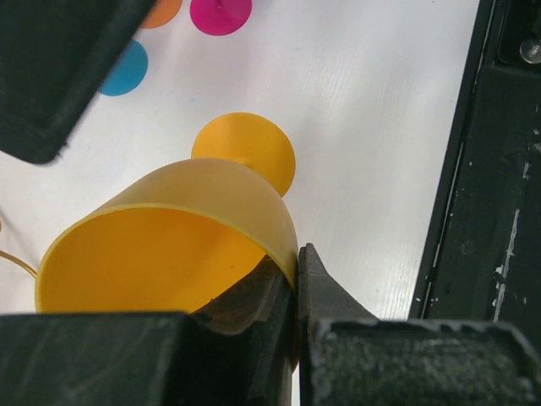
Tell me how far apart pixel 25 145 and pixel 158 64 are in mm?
386

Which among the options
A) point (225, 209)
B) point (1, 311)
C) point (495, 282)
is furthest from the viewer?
point (1, 311)

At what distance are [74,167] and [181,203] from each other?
1.246ft

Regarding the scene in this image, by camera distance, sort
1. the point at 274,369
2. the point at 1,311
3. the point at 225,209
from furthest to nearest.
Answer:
1. the point at 1,311
2. the point at 225,209
3. the point at 274,369

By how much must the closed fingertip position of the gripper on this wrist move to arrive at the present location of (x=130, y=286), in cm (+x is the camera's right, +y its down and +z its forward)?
(-6.8, 1.6, 0.8)

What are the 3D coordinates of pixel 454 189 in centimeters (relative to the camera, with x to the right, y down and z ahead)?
(18.8, -1.4, 35.7)

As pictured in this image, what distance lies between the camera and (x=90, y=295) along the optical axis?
140 millimetres

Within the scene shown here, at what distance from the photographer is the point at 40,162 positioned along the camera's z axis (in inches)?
3.82

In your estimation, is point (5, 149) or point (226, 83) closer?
point (5, 149)

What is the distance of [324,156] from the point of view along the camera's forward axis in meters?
0.388

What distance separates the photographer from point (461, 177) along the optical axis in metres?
0.357

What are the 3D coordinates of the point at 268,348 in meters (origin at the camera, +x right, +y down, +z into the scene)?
(0.000, 0.027, 0.069)

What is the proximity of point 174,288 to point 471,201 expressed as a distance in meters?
0.307

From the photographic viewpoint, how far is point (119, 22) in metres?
0.081

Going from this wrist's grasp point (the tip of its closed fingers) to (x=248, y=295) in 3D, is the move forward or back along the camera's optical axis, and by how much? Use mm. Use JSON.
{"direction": "back", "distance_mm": 58}

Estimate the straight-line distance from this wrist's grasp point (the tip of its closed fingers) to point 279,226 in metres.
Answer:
0.021

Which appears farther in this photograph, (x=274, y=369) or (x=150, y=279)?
(x=150, y=279)

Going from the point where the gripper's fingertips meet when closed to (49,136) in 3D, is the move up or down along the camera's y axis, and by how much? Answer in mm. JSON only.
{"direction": "up", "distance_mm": 34}

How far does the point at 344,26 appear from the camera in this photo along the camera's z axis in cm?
41.2

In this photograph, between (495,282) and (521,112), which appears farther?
(521,112)

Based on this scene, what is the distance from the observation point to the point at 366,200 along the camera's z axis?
0.371m

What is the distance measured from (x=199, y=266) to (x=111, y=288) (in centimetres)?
3.9

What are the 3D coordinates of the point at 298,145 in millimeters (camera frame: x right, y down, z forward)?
(31, -62, 395)

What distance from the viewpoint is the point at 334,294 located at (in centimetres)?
9.0

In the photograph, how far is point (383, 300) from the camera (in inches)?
13.80

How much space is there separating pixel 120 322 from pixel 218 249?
0.141 m

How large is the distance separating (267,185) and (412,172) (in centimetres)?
25.9
